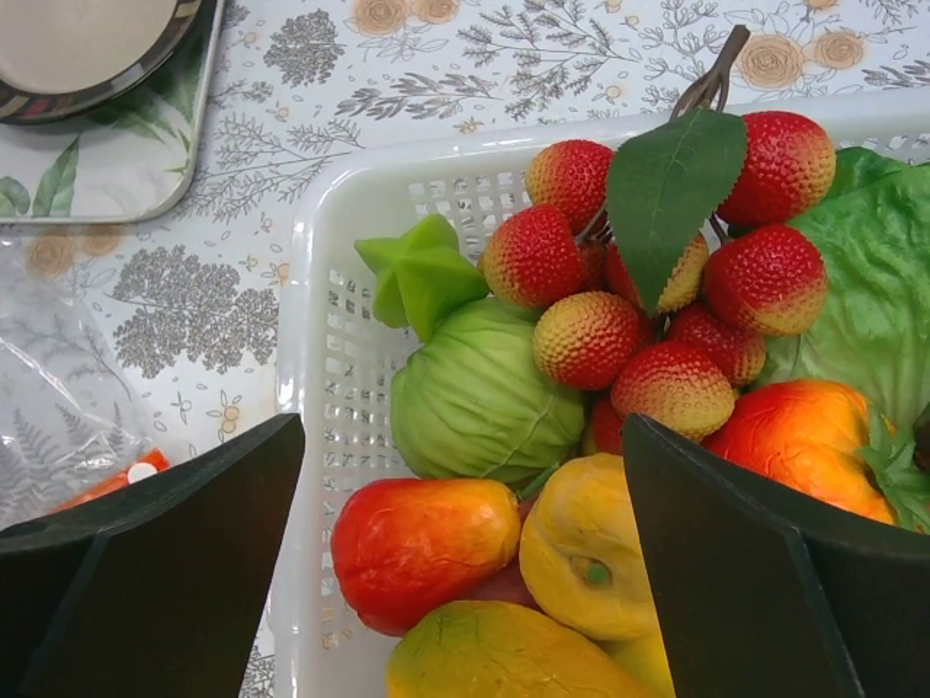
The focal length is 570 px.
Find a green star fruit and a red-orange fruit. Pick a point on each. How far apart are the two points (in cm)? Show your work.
Green star fruit: at (423, 268), depth ≈ 22.2 cm
Red-orange fruit: at (423, 546), depth ≈ 20.9 cm
Difference in the image plane ≈ 10.4 cm
Depth difference = 22.2 - 20.9 = 1.3 cm
Total distance = √(difference in the image plane² + depth difference²) = √(10.4² + 1.3²) = 10.5 cm
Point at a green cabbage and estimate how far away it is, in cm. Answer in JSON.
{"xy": [480, 394], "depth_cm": 22.7}
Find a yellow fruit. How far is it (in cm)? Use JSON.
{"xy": [589, 546], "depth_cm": 18.0}
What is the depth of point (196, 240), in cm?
38.2
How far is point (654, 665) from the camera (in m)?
0.186
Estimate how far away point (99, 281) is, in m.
0.386
